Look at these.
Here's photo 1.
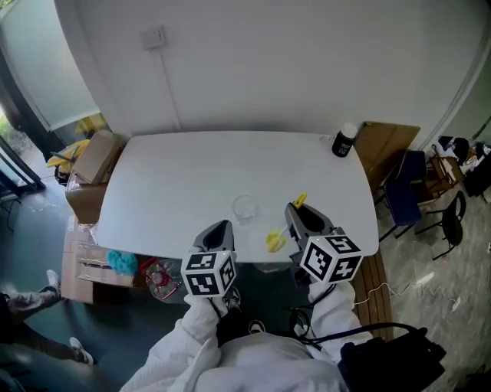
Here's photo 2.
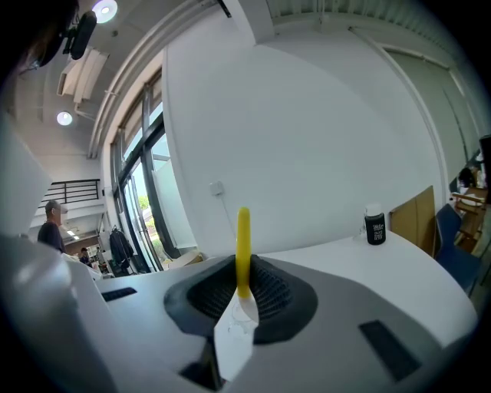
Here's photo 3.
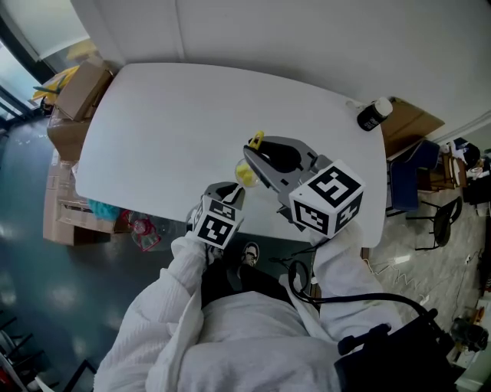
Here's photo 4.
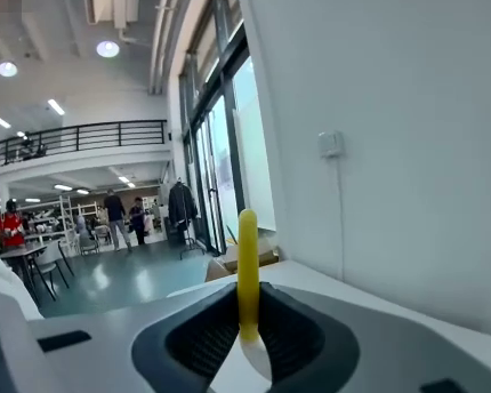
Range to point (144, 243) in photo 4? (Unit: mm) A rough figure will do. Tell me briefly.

4721 mm.

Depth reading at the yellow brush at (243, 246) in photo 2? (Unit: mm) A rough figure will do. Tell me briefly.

Estimated at 99 mm.

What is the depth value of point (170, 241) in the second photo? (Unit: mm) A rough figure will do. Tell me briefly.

Close to 1582 mm.

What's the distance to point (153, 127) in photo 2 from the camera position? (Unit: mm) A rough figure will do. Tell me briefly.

Point (153, 127) in photo 2 sits about 1378 mm away.

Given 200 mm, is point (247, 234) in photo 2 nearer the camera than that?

Yes

